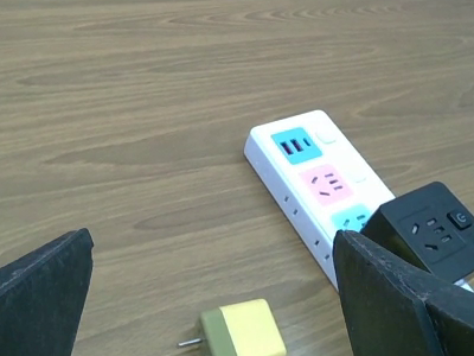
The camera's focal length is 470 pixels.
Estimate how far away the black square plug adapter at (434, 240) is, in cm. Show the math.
Real size ≈ 5.8 cm
Edge pixels: (393, 199), (469, 275)
Apparent size = √((469 − 393)² + (275 − 199)²) = 107 px
Distance from the camera = focal length × real size / apparent size = 470 × 5.8 / 107 = 25.5 cm
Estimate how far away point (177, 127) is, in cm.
40.0
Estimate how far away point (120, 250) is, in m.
0.32
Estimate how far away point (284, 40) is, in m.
0.52
